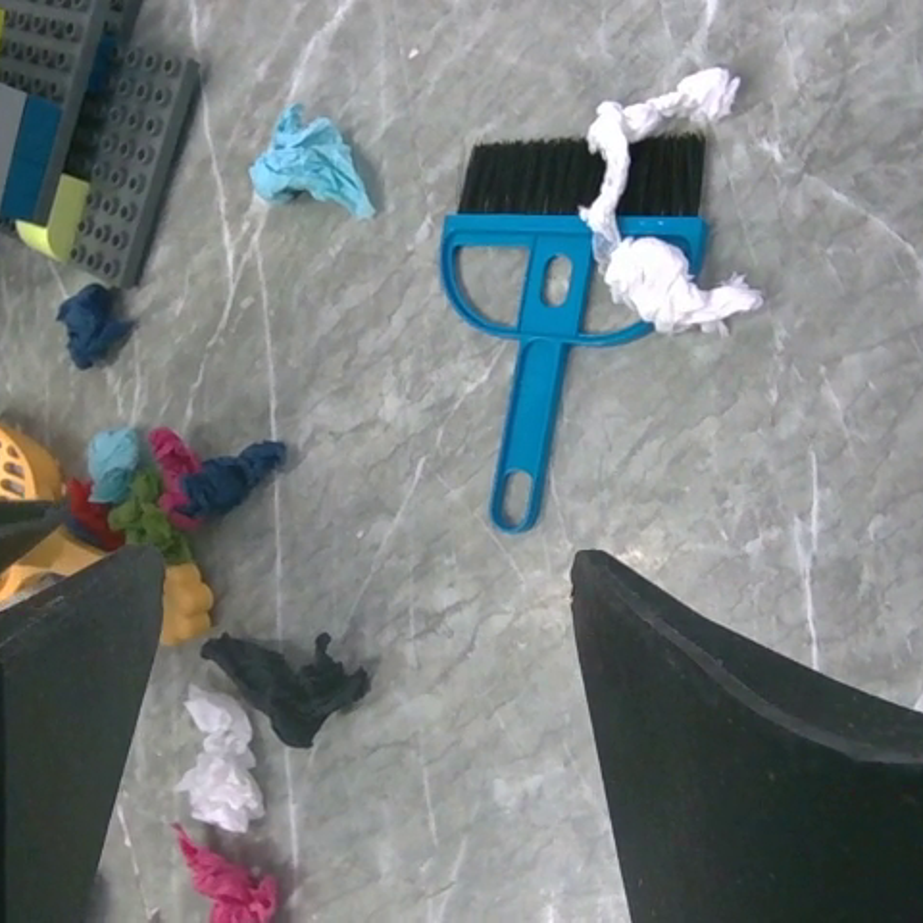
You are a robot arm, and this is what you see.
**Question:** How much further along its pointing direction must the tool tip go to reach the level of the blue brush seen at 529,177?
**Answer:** 8.6 in

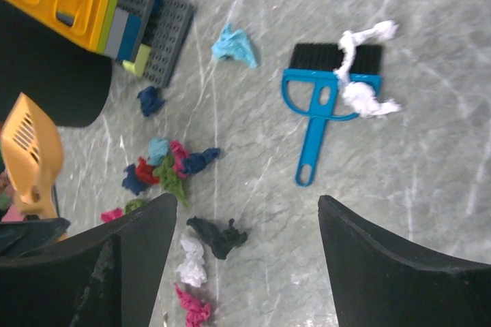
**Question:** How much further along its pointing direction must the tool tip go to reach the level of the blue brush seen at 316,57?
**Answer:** 8.3 in

